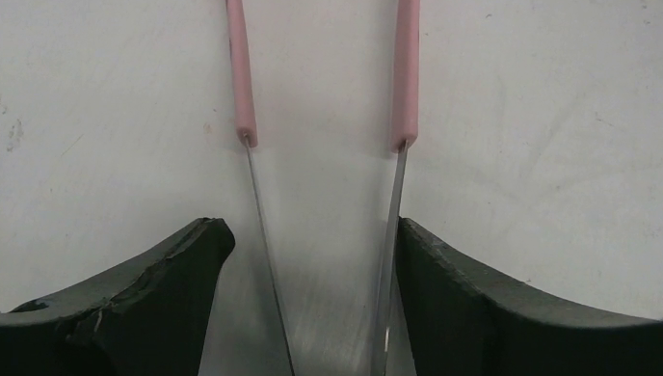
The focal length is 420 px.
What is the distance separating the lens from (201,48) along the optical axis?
17.7cm

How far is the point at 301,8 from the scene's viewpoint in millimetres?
185

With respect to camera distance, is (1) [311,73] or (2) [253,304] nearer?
(2) [253,304]

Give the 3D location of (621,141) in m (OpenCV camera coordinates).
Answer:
(0.115, -0.019, 0.170)

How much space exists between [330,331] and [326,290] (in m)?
0.01

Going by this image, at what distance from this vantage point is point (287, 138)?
0.17m

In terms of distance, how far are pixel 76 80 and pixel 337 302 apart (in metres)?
0.14

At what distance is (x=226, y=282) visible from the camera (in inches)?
5.77

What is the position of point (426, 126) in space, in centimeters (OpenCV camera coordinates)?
(3.8, -2.4, 16.9)

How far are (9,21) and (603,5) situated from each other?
0.27 meters

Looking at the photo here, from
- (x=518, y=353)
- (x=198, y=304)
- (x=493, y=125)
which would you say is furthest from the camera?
(x=493, y=125)

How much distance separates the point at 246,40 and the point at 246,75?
0.060ft

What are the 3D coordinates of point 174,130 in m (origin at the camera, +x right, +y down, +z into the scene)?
(-0.063, -0.023, 0.164)

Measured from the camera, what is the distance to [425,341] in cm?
11.2

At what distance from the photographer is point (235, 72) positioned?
0.17m

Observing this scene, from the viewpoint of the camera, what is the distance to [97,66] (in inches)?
6.79

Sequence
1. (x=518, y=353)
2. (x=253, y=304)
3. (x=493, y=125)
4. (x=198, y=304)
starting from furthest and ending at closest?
(x=493, y=125) → (x=253, y=304) → (x=198, y=304) → (x=518, y=353)

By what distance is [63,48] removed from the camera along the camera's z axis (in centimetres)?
17.5

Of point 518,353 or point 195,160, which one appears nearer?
point 518,353

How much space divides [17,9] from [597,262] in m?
0.27

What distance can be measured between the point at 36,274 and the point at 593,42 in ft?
0.80

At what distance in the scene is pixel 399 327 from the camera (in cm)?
14.4
